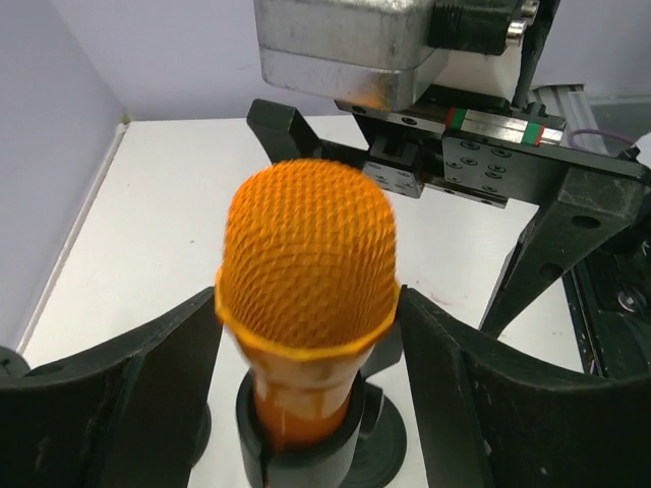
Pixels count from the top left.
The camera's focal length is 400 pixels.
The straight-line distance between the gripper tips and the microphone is 2.1 inches.
